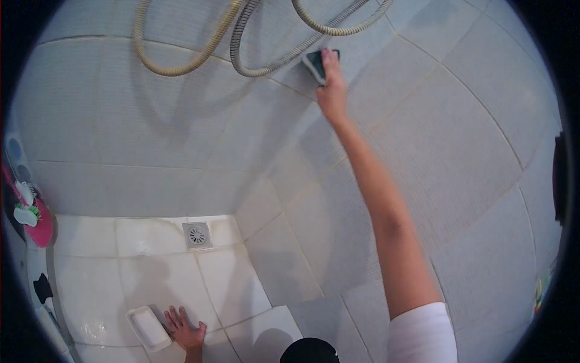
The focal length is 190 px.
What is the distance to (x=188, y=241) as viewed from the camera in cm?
60.5

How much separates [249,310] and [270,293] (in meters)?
0.110

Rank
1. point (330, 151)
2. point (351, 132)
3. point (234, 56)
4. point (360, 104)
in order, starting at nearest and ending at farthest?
1. point (234, 56)
2. point (351, 132)
3. point (360, 104)
4. point (330, 151)

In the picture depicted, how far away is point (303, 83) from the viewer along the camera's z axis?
385mm

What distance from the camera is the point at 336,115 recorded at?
31.4cm

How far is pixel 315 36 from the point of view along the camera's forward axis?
0.900 ft

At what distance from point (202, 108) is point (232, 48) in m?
0.155

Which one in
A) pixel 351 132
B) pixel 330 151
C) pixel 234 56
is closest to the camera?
pixel 234 56

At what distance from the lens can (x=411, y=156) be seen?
1.038ft

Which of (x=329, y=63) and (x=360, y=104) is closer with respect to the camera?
(x=329, y=63)

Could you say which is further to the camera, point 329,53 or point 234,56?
point 329,53

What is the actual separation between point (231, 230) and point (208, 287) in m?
0.278

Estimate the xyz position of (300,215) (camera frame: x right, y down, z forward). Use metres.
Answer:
(0.046, 0.109, 0.541)

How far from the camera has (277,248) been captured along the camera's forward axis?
59.5 centimetres

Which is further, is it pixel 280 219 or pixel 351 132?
pixel 280 219

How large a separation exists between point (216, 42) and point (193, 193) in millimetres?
495

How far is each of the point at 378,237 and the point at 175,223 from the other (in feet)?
2.225

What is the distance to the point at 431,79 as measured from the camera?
26.4 centimetres

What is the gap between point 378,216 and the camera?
0.245 metres

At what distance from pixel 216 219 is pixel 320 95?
25.31 inches

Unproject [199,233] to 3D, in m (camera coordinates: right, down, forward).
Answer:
(-0.337, 0.218, 0.655)

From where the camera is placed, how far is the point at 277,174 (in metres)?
0.612

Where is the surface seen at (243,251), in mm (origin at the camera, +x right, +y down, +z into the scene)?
(-172, 306, 721)
